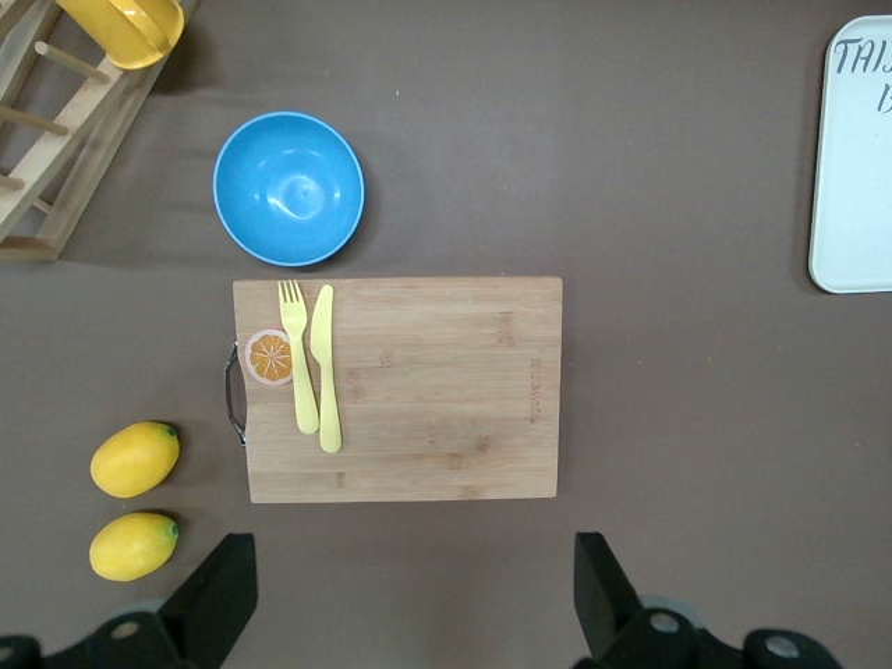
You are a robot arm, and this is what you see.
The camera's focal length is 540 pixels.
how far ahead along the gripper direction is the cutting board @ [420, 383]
39cm
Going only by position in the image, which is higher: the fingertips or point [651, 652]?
the fingertips
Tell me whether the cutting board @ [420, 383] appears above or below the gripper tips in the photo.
above
